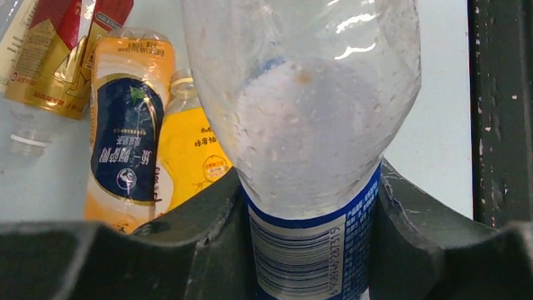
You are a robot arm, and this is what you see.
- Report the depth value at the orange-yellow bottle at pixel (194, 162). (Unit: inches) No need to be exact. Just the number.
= 13
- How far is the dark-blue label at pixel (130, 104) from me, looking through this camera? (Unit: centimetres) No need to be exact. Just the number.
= 33
